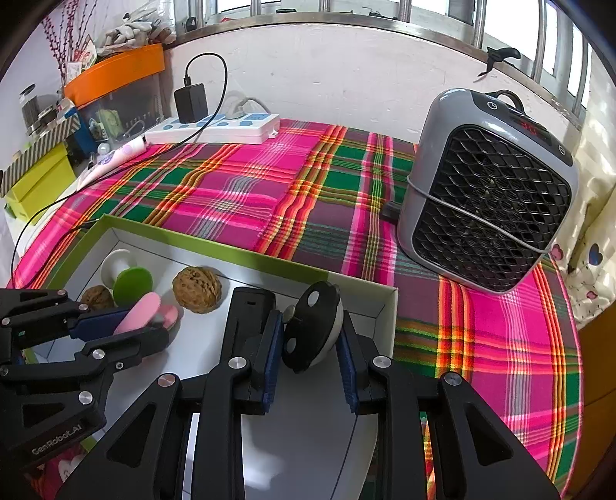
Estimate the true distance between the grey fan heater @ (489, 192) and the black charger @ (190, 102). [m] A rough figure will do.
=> roughly 0.40 meters
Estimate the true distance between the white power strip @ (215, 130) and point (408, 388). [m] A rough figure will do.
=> roughly 0.36 meters
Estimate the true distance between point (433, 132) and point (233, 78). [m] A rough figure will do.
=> roughly 0.46 meters
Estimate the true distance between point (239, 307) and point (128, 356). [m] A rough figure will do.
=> roughly 0.07 meters
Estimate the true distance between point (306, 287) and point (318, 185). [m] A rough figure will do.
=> roughly 0.13 meters
